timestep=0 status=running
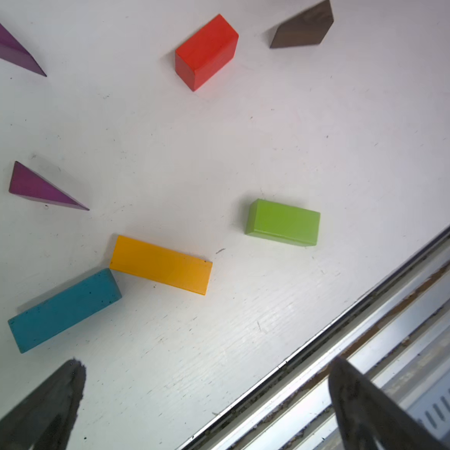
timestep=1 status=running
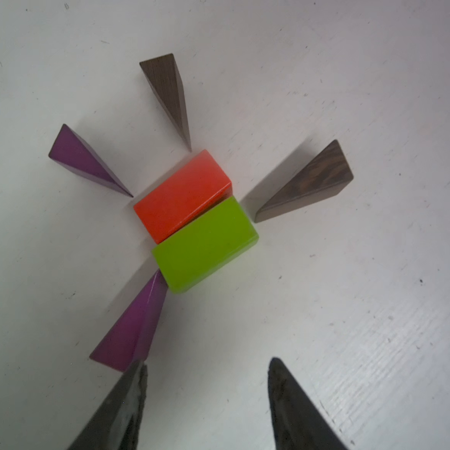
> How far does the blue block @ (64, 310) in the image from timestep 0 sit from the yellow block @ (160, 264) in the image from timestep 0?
That's roughly 8.9 cm.
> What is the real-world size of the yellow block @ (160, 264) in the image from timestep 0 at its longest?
Roughly 9.0 cm at its longest.
